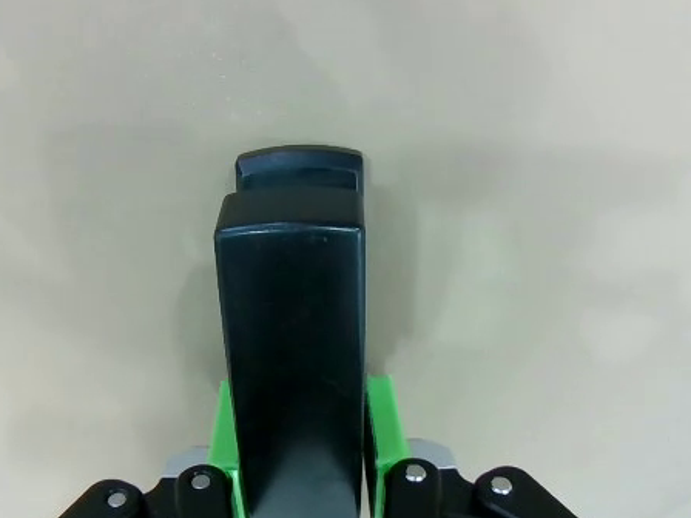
[request] How much more depth does the surface at x=664, y=322 have than the small black stapler seen at x=292, y=336 (cm)? Tell me briefly.
[reply] 4.5 centimeters behind.
[request] How far back from the lens is the surface at x=610, y=497 (cm)? Answer in a sentence.
[reply] It's 17.1 centimeters away.
[request] Depth difference? the surface at x=599, y=355 vs. the surface at x=603, y=14. Measure in cm. Tell me briefly.
[reply] by 2.7 centimeters
[request] Using depth, how far is the small black stapler seen at x=292, y=336 from the surface at x=610, y=497 (cm)? Answer in a sentence.
[reply] It comes to 14.1 centimeters.
